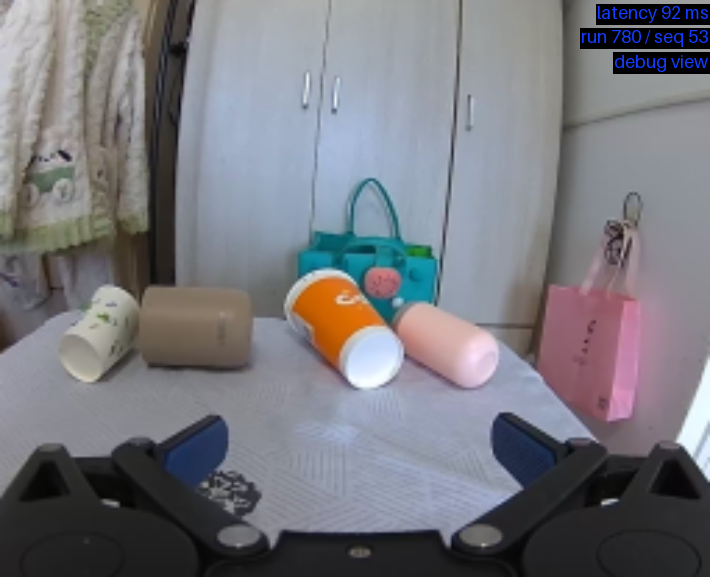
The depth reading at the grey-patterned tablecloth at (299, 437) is 28.1 cm.
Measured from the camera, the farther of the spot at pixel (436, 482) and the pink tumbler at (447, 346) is the pink tumbler at (447, 346).
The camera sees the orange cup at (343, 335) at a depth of 36.3 cm.
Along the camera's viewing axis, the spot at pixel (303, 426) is 29.3 cm out.
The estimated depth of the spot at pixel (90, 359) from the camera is 30.4 cm.
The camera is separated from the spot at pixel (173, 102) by 114.0 cm.
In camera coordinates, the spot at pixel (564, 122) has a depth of 107.6 cm.
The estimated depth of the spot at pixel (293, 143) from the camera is 96.2 cm.
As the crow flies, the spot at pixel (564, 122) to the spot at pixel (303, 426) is 121.3 cm.
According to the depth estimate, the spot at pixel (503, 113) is 101.6 cm from the camera.
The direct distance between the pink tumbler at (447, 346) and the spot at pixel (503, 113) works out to 89.9 cm.
